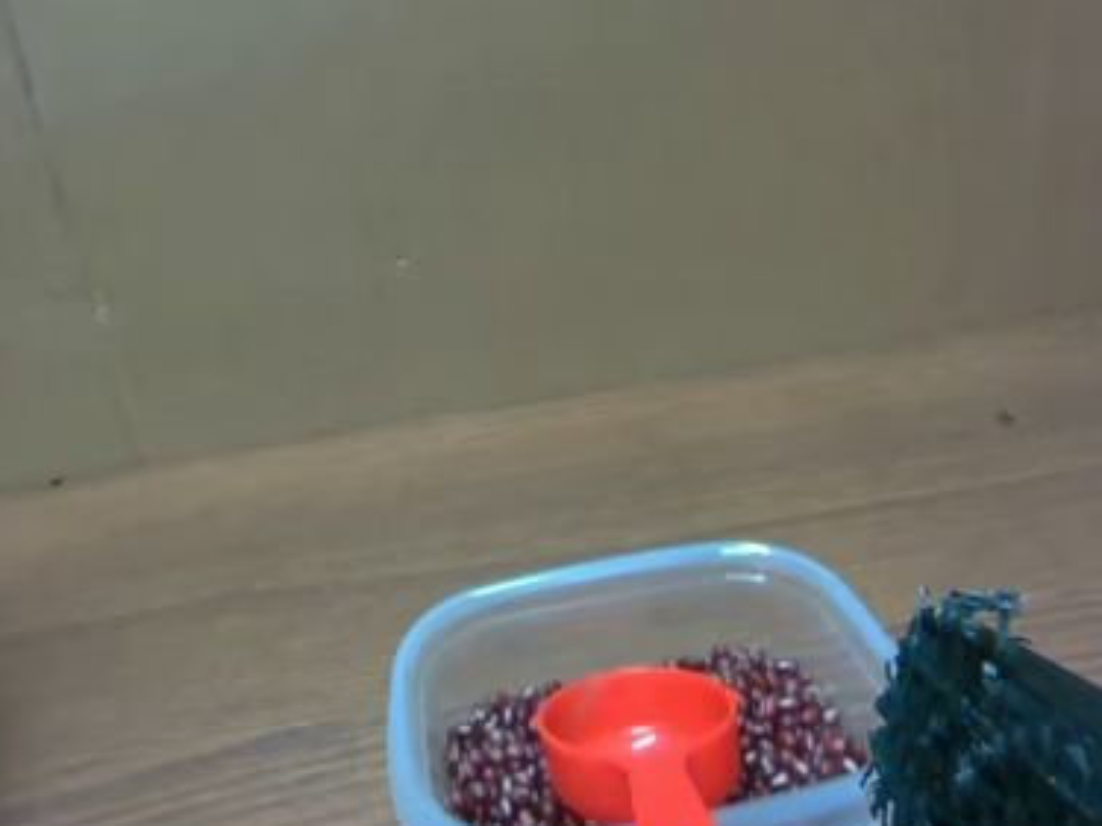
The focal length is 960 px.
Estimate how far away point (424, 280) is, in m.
0.594
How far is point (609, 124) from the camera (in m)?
0.564
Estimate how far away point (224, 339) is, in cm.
60.3
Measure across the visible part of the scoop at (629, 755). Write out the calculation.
Actual size ~ 5.6 cm
Edge pixels: (548, 755), (736, 755)
Size in the image = 736 - 548 = 188 px
